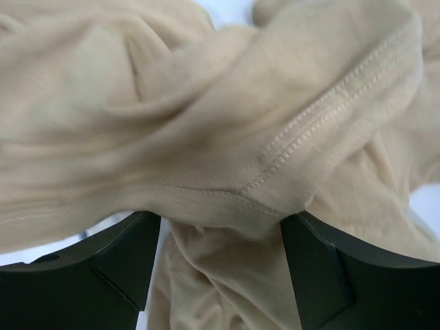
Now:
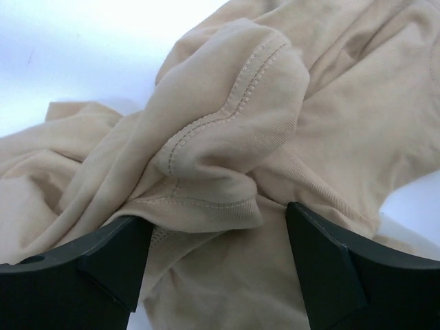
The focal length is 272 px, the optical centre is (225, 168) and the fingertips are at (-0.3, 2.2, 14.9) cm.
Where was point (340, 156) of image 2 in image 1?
[402, 132]
